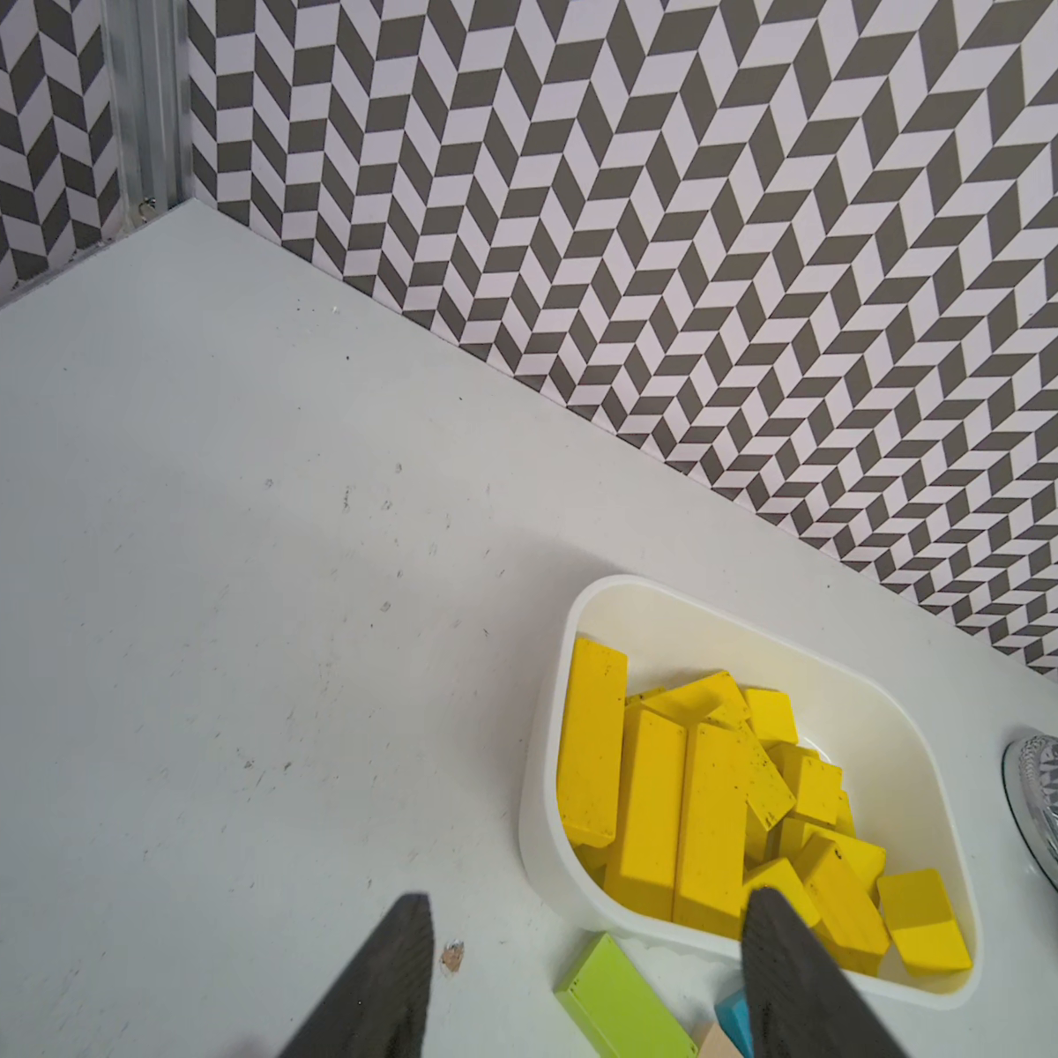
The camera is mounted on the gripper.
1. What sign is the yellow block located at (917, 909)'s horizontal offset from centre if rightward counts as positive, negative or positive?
Positive
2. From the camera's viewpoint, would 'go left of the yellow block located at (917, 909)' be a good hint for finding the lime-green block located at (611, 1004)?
Yes
